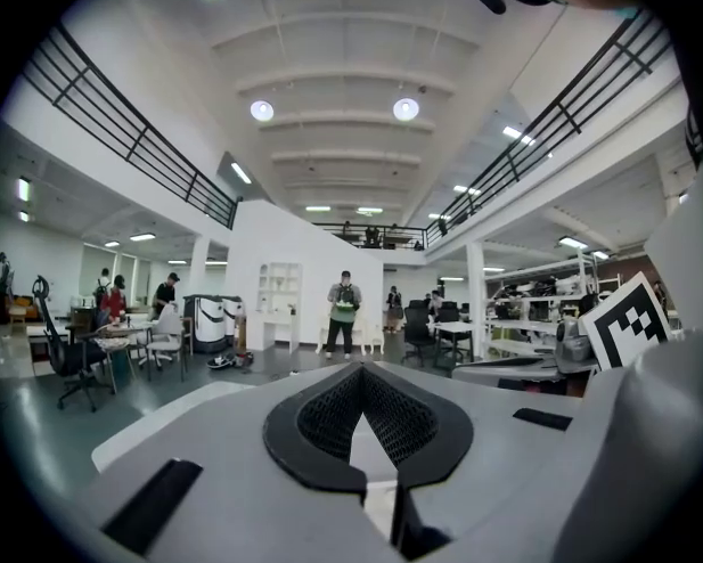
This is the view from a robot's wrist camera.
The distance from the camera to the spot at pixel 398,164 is 579 cm.
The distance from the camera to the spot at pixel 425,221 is 932 cm.
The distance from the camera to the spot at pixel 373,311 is 391 cm.
